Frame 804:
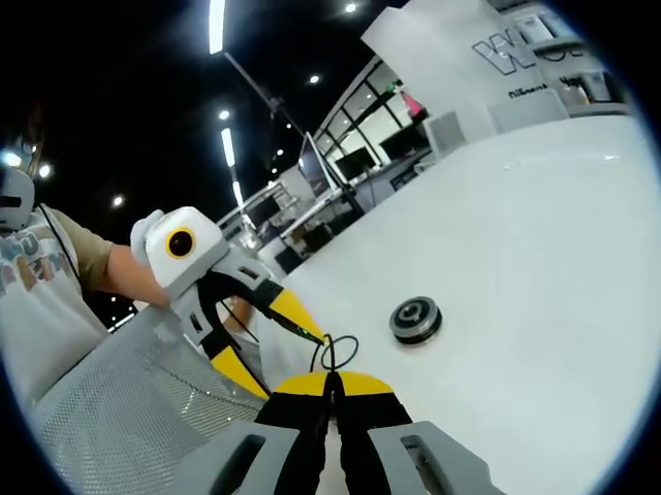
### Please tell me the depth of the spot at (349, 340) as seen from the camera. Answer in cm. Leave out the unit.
21.6

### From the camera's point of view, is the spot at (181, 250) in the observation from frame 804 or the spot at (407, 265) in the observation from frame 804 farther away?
spot at (407, 265) in the observation from frame 804

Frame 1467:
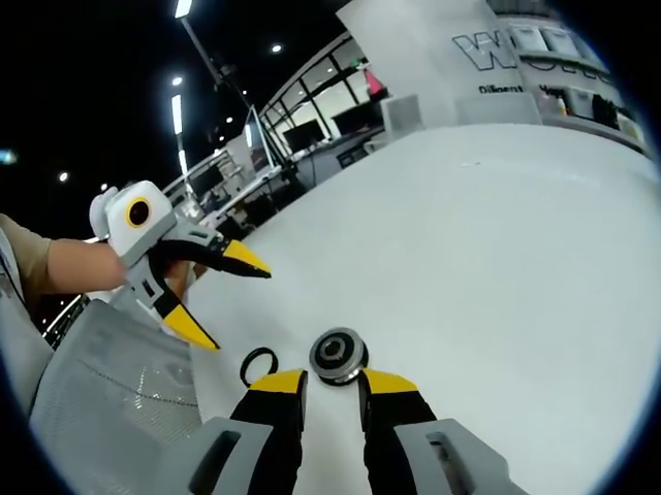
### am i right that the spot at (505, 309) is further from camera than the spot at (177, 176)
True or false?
False

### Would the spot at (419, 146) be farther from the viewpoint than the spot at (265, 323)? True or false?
True

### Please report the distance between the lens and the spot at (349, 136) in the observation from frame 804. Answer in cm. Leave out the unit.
367.9

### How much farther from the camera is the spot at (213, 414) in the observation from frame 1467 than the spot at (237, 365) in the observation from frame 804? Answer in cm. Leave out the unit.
2.4

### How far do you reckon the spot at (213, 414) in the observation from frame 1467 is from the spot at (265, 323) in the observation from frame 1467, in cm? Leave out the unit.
12.6

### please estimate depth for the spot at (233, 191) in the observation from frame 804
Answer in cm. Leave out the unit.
408.7

